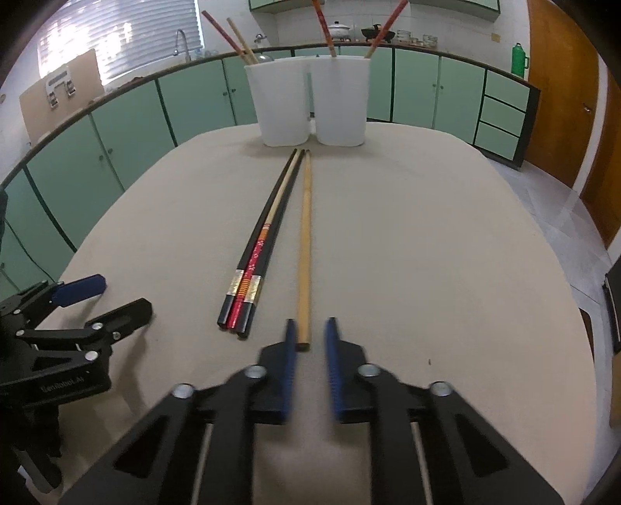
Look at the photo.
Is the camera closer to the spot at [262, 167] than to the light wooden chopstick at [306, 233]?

no

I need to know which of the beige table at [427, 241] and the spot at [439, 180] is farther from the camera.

That's the spot at [439, 180].

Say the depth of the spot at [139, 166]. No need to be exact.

It's about 102 cm away.

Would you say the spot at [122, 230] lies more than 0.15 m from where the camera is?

yes

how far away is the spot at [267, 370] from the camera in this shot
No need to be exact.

Maybe 8 cm.

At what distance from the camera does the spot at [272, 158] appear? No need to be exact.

27 cm from the camera.

